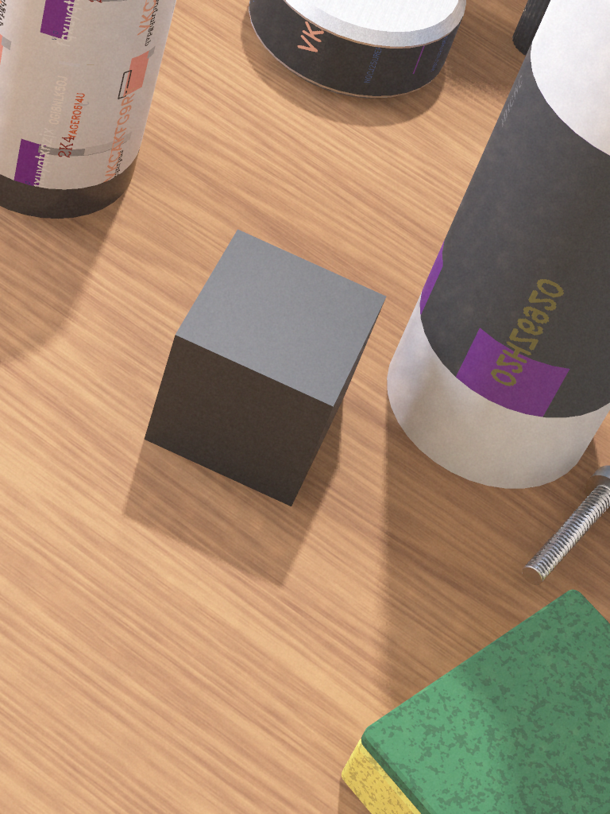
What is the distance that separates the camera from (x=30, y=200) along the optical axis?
0.643 meters

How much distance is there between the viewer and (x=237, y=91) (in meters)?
0.719

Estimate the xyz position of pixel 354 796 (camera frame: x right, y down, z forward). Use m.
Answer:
(0.015, 0.115, 0.536)

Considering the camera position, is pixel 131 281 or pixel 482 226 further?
pixel 131 281

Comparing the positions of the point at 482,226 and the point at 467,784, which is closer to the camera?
the point at 467,784

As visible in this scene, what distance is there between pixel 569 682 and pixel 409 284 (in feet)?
0.612

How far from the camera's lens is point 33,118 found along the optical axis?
61.4 centimetres

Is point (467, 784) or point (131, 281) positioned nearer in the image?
point (467, 784)

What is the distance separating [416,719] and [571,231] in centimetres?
14.9

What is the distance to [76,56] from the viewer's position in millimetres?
593

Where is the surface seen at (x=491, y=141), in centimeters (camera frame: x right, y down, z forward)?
(5.7, -8.2, 55.8)

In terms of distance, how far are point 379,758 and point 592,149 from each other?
18.3 centimetres

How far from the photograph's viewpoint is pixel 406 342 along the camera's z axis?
24.54 inches

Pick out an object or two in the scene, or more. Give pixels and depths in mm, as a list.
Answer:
- bolt (571,528): 607 mm

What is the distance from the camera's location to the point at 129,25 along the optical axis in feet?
1.935

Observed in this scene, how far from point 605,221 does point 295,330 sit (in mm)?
105

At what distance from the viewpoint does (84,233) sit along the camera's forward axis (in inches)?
25.60

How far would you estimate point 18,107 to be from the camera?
2.008 ft
